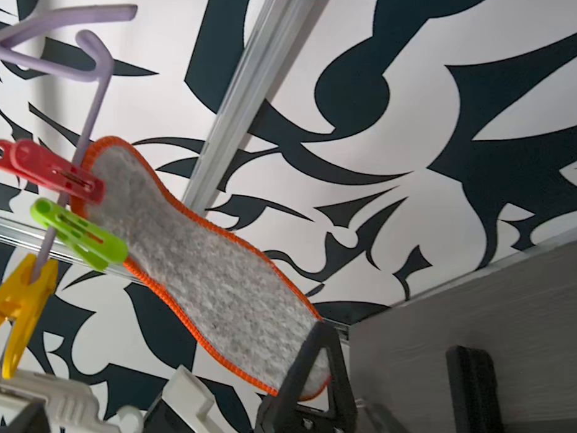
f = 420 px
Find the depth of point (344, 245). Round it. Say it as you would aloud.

sixty-five centimetres

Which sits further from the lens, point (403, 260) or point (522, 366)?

point (403, 260)

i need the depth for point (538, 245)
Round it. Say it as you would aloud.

fifty-eight centimetres

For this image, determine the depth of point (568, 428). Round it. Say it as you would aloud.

forty-eight centimetres

